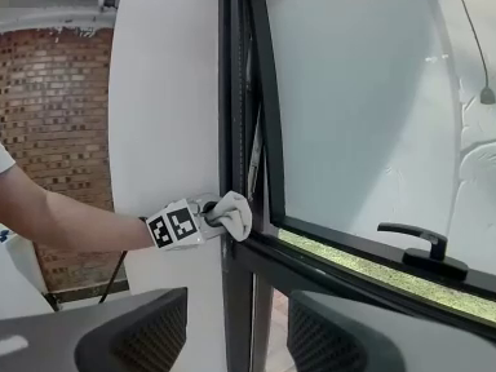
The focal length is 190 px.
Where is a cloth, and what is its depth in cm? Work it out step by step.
Pixel: (231, 213)
Endpoints: (216, 203), (251, 226)
Size in pixels = sqrt((251 - 216)^2 + (226 - 203)^2) = 42 px
Physical size: about 8.7 cm
Distance = focal length * physical size / size in pixels = 190 * 8.7 / 42 = 39.4 cm
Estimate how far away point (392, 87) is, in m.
0.254
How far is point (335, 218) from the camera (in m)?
0.407
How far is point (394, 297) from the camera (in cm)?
20.1
